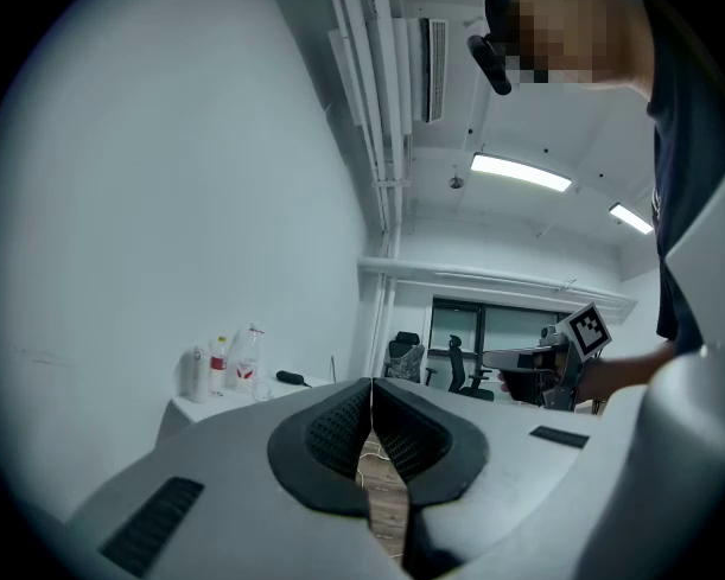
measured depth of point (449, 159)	1.9m
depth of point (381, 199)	2.2m
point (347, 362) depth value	2.4m
